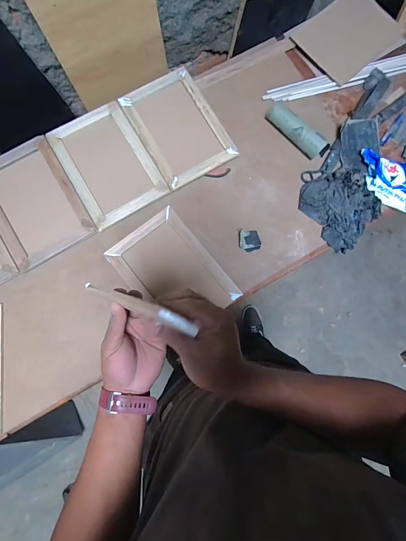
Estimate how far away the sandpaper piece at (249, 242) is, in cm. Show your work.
Edge pixels: (238, 240), (261, 240)
Actual size: about 5.8 cm
Apparent size = 261 - 238 = 23 px
Focal length: about 280 px
Distance = focal length * actual size / apparent size = 280 * 5.8 / 23 = 70.6 cm
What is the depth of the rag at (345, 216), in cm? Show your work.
Edge pixels: (303, 183), (354, 246)
Actual size: about 20.9 cm
Apparent size = sqrt((354 - 303)^2 + (246 - 183)^2) = 81 px
Distance = focal length * actual size / apparent size = 280 * 20.9 / 81 = 72.2 cm
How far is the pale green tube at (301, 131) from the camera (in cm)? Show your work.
Edge pixels: (269, 107), (324, 154)
Actual size: about 18.8 cm
Apparent size = sqrt((324 - 269)^2 + (154 - 107)^2) = 72 px
Distance = focal length * actual size / apparent size = 280 * 18.8 / 72 = 73.1 cm
